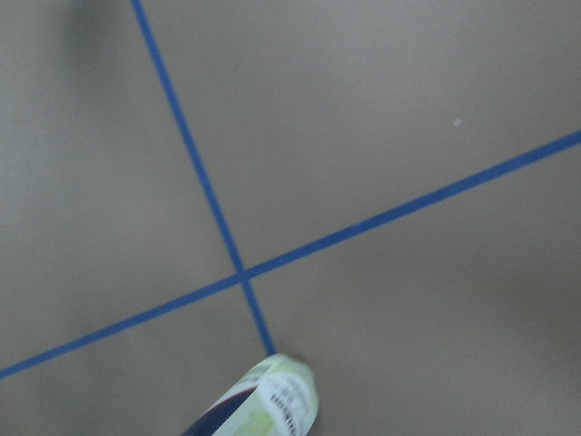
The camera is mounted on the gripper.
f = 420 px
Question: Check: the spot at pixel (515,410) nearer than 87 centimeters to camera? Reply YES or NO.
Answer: YES

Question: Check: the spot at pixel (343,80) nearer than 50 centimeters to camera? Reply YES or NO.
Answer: YES

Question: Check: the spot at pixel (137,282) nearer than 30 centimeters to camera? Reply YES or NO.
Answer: NO

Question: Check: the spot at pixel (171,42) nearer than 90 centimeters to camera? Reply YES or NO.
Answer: YES

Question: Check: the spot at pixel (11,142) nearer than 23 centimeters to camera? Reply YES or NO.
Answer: NO

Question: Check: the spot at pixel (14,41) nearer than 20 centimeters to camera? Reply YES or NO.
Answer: NO

